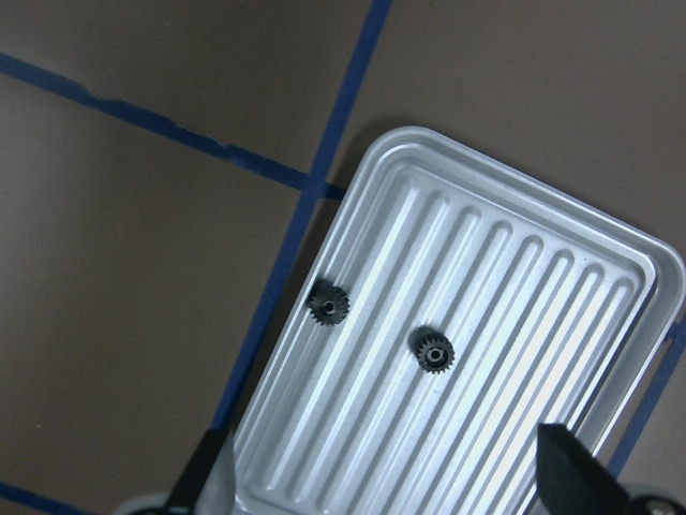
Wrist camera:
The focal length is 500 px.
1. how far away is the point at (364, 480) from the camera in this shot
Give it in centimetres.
30.8 centimetres.
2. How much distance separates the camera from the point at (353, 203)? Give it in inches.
It's 10.8 inches away.
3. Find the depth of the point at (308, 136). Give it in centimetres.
Maybe 27.4 centimetres.
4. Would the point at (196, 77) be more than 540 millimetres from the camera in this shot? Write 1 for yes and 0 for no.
0
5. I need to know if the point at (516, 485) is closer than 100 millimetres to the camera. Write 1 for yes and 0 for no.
0
